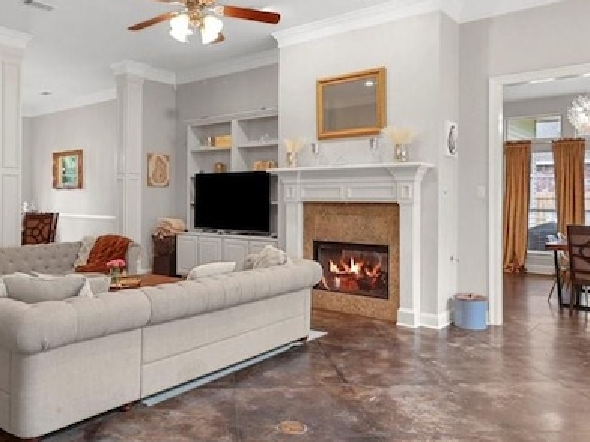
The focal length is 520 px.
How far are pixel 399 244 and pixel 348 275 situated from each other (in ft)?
2.60

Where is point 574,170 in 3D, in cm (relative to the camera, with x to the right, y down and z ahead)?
(464, -86, 906)

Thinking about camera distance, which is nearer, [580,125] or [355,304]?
[355,304]

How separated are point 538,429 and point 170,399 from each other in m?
2.15

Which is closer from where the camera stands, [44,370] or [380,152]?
[44,370]

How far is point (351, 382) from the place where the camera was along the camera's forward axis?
367cm

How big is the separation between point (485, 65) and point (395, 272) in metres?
2.33

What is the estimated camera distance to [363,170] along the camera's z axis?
5.42 m

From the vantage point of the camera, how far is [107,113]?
9194 mm

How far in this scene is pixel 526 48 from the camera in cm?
523

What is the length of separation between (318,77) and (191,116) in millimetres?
2857

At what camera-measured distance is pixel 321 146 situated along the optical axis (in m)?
5.90

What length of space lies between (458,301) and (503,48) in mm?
2579

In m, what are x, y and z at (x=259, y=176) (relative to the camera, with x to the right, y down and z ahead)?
(-0.48, -0.59, 6.77)

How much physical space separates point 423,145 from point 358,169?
674mm

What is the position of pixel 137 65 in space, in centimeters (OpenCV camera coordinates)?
(-234, -231, 746)

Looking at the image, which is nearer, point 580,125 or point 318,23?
point 318,23

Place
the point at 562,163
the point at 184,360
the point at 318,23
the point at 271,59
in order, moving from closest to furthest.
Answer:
the point at 184,360
the point at 318,23
the point at 271,59
the point at 562,163

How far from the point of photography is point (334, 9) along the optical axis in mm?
5375

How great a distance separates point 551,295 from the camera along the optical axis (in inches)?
283

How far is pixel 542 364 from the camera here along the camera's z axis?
4228mm

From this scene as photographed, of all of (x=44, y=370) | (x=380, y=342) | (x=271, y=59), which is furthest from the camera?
(x=271, y=59)

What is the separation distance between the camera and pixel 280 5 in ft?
17.1
